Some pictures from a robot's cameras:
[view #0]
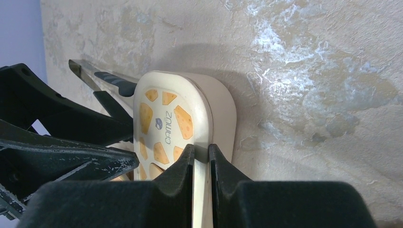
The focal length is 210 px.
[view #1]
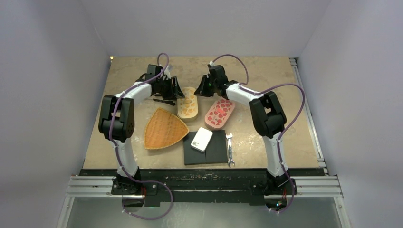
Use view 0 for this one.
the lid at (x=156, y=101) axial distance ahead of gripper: 4.5 centimeters
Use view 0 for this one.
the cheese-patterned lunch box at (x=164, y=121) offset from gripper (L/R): 3.1 centimeters to the left
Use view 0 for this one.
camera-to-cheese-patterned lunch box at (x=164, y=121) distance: 16.9 centimeters
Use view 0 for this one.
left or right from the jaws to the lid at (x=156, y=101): left
